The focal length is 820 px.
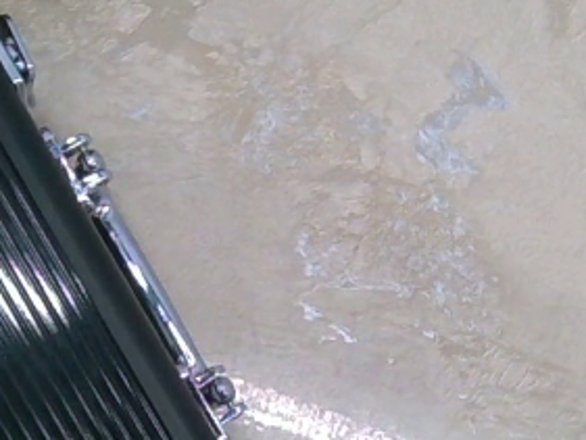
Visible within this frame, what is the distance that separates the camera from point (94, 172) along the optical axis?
0.29 meters

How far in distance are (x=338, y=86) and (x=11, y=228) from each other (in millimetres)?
168

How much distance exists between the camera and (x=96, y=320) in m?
0.26

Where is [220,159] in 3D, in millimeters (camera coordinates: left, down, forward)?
(31, -25, 348)

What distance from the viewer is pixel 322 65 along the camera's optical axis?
0.37 metres

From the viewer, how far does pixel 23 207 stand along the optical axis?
0.26 meters

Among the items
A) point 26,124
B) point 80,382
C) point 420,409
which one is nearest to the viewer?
point 80,382

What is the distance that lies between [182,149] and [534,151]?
0.535 feet

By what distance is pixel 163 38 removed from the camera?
355 mm

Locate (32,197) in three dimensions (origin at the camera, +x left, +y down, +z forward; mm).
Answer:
(84, -7, 263)

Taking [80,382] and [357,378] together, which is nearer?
[80,382]

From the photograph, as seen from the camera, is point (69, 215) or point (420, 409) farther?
point (420, 409)

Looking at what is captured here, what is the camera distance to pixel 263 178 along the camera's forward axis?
35.0 cm

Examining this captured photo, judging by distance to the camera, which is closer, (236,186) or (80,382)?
(80,382)

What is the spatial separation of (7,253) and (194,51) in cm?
13.9

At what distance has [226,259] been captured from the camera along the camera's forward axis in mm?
337

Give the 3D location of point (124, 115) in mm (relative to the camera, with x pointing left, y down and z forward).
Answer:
(70, -42, 342)

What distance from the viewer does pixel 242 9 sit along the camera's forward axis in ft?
1.21

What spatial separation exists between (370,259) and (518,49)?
12.8 cm

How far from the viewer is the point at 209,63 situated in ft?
1.17

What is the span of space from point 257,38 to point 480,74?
10.5 centimetres

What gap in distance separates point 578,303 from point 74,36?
250mm

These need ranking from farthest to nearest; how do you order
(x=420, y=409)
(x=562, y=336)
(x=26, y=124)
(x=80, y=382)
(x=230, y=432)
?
(x=562, y=336)
(x=420, y=409)
(x=230, y=432)
(x=26, y=124)
(x=80, y=382)
